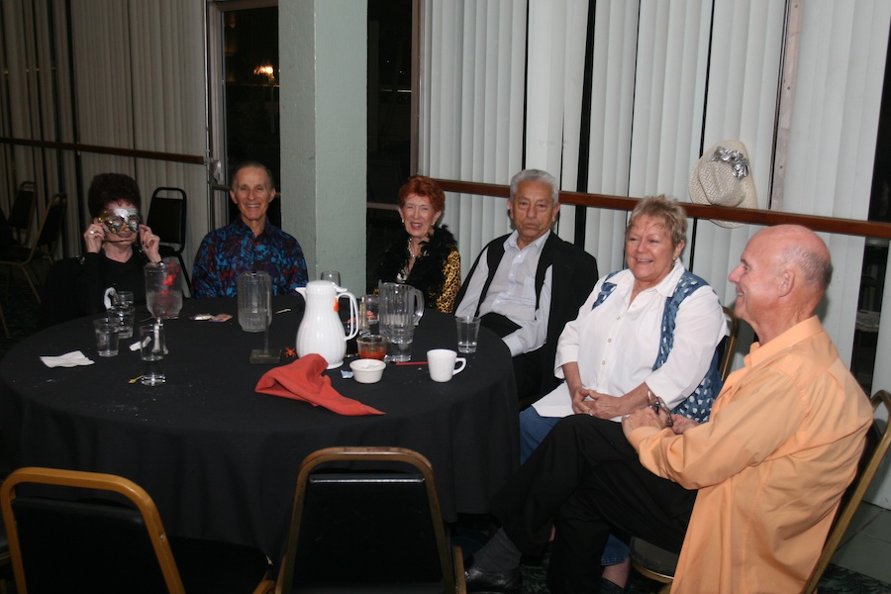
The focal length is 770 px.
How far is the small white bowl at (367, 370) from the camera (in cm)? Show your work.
Endpoints: (349, 365), (386, 365)
Physical span ≈ 10.8 cm
Span in pixels = 386 − 349 = 37 px
Distance = focal length × physical span / span in pixels = 770 × 10.8 / 37 = 224.8 cm
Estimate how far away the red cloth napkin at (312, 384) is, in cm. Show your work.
Endpoints: (258, 381), (384, 414)
Physical span ≈ 36.2 cm
Span in pixels = √((384 − 258)² + (414 − 381)²) = 130 px
Distance = focal length × physical span / span in pixels = 770 × 36.2 / 130 = 214.4 cm
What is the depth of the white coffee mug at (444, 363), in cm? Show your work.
Endpoints: (427, 364), (466, 364)
Physical span ≈ 11.5 cm
Span in pixels = 466 − 427 = 39 px
Distance = focal length × physical span / span in pixels = 770 × 11.5 / 39 = 227.1 cm
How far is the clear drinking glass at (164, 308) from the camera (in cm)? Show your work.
Endpoints: (161, 262), (166, 354)
Physical span ≈ 33.2 cm
Span in pixels = √((166 − 161)² + (354 − 262)²) = 92 px
Distance = focal length × physical span / span in pixels = 770 × 33.2 / 92 = 277.9 cm
